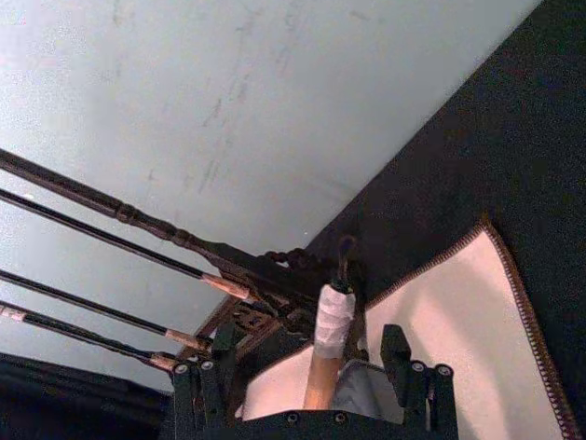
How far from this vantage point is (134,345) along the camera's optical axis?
0.839 metres

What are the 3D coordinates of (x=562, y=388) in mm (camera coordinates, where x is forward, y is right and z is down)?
(156, 115, 72)

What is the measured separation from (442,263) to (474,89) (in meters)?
0.155

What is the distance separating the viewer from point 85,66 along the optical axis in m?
0.349

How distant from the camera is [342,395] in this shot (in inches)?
8.05

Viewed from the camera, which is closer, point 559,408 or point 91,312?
point 559,408

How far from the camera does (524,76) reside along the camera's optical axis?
0.829ft

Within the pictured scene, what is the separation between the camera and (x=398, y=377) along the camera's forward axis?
0.142m

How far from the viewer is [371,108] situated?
1.160 ft

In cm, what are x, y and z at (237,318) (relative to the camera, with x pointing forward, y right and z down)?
(33.9, -5.2, 9.1)

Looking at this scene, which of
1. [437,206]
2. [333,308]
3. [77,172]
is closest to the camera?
[333,308]

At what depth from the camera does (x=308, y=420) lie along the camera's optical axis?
97 mm

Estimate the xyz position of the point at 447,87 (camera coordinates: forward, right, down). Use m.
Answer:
(0.328, 0.139, -0.120)

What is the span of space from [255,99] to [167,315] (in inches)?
20.11

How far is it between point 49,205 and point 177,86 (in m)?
0.292

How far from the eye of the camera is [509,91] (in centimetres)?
26.1

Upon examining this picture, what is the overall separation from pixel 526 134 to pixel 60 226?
1.913 ft

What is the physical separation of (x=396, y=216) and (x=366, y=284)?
67mm

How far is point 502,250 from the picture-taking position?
208 millimetres

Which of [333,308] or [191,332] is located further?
[191,332]

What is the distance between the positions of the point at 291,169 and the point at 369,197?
0.093 m

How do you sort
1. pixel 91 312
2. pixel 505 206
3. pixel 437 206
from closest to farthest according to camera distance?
1. pixel 505 206
2. pixel 437 206
3. pixel 91 312
